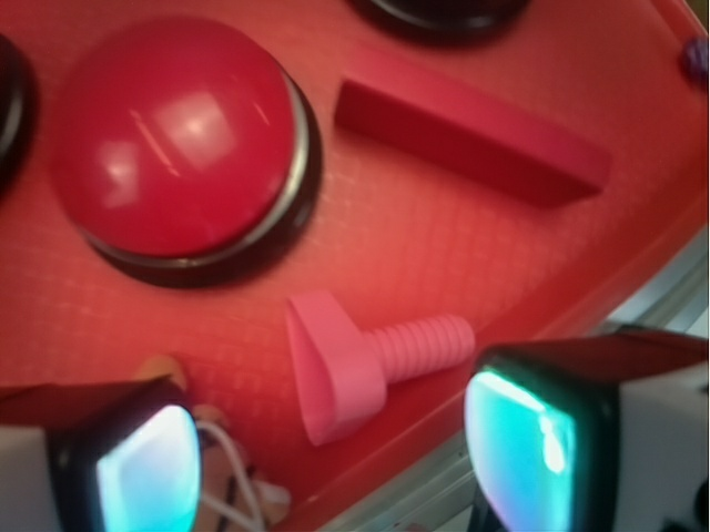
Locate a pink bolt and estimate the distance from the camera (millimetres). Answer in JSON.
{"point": [359, 359], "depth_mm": 86}
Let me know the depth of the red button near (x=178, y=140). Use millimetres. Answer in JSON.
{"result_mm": 92}
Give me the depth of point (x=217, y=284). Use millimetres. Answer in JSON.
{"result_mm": 116}
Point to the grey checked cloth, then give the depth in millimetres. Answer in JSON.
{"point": null, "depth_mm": null}
